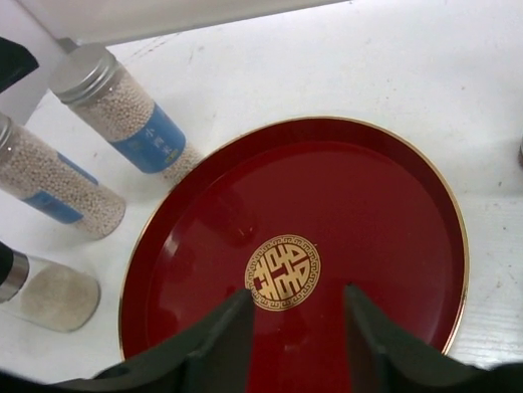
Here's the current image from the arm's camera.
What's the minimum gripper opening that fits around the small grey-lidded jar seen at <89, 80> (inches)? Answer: 2.2 in
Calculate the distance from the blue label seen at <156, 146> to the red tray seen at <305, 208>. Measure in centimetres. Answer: 15.6 cm
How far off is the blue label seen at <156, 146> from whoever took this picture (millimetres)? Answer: 376 mm
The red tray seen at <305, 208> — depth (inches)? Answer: 14.3 in
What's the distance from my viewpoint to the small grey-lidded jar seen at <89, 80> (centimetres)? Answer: 31.1 cm
